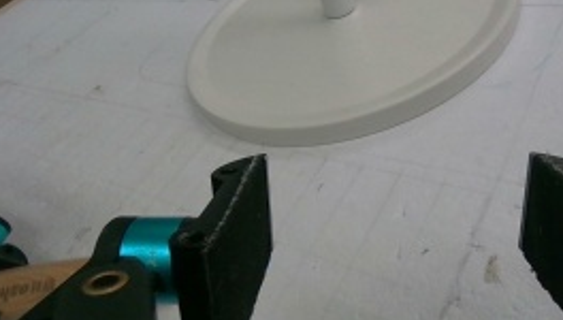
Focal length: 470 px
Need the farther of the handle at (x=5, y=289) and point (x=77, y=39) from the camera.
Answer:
point (x=77, y=39)
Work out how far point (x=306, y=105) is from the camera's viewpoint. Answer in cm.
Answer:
23.3
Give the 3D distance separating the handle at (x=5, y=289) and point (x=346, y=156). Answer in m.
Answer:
0.154
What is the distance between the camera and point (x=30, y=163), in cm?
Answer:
32.0
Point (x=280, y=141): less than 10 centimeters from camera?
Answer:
no
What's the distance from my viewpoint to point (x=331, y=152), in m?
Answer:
0.219
